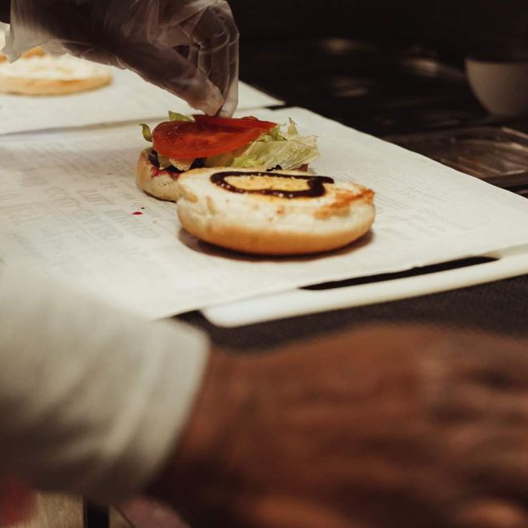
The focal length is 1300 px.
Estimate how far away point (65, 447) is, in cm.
49.3
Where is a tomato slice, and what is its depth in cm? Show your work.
Position in the image: (199, 139)
Opposite edges: (153, 140), (260, 134)
Size in pixels = √((260 − 153)² + (140 − 134)²) = 107 px
Real size ≈ 7.0 cm
Depth = focal length × real size ÷ size in pixels = 1300 × 7.0 ÷ 107 = 85.0 cm
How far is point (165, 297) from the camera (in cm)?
70.5
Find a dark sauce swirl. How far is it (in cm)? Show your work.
Position in the image: (281, 193)
Opposite edges: (210, 180), (334, 182)
Size in pixels = √((334 − 210)² + (182 − 180)²) = 124 px
Real size ≈ 7.4 cm
Depth = focal length × real size ÷ size in pixels = 1300 × 7.4 ÷ 124 = 77.6 cm
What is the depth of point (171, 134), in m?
0.869
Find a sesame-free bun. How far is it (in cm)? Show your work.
Position in the image: (272, 212)
Opposite edges: (178, 206), (372, 220)
Size in pixels = √((372 − 178)² + (220 − 206)²) = 195 px
Real size ≈ 11.2 cm
Depth = focal length × real size ÷ size in pixels = 1300 × 11.2 ÷ 195 = 74.7 cm
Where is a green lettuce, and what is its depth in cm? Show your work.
Position in the image: (256, 151)
Opposite edges: (144, 138), (317, 149)
Size in pixels = √((317 − 144)² + (149 − 138)²) = 173 px
Real size ≈ 11.5 cm
Depth = focal length × real size ÷ size in pixels = 1300 × 11.5 ÷ 173 = 86.4 cm
